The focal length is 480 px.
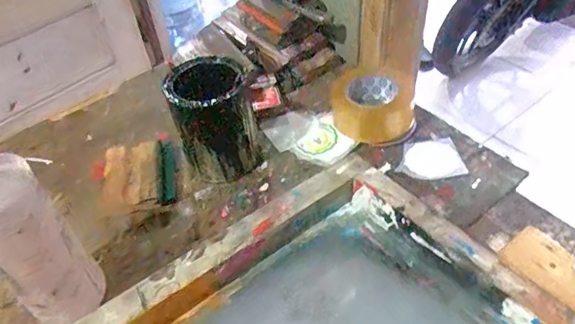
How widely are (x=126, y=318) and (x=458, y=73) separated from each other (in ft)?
5.091

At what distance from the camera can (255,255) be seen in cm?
54.6

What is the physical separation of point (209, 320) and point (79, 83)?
1.429 meters

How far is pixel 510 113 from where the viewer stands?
160.5 cm

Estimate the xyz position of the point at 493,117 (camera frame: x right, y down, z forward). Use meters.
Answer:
(0.699, -0.150, 1.610)

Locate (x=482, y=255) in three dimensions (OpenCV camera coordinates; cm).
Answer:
(21.3, 10.1, 51.8)

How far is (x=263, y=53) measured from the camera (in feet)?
2.626

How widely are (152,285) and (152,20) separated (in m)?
1.616

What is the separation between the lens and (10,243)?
0.420 m

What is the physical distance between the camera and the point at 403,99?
0.676m

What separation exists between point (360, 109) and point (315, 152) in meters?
0.093

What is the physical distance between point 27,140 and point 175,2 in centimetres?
130.2

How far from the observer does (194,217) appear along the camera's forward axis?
64.1 centimetres

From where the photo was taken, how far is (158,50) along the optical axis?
6.679 ft

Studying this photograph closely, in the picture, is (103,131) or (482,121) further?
(482,121)

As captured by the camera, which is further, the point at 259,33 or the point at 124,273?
the point at 259,33

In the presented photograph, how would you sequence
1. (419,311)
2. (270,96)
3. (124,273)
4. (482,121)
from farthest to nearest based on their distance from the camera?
(482,121), (270,96), (124,273), (419,311)

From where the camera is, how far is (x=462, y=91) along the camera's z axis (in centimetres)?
171.9

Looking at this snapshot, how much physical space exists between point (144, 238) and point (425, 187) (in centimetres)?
38.0

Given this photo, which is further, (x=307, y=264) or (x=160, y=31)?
(x=160, y=31)

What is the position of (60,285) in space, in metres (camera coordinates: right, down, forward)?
(-0.235, 0.127, 0.490)

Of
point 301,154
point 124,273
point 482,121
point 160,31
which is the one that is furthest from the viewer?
point 160,31

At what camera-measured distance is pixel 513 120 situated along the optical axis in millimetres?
1589
